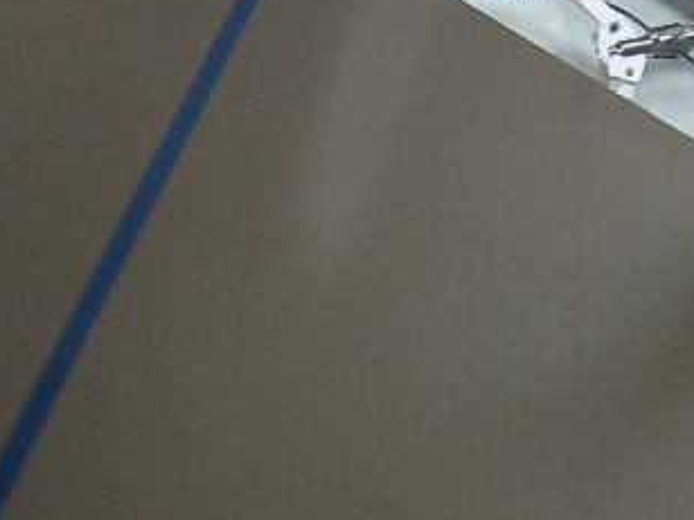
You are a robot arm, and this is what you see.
the surface at column 447, row 257 depth (from camera) = 21.1in
the surface at column 303, row 473 z-depth = 17.7in
closest to lens, the surface at column 5, row 458 or the surface at column 417, row 453 = the surface at column 5, row 458
the surface at column 487, row 347 camera depth = 20.4in
depth to the surface at column 251, row 25 = 21.9in
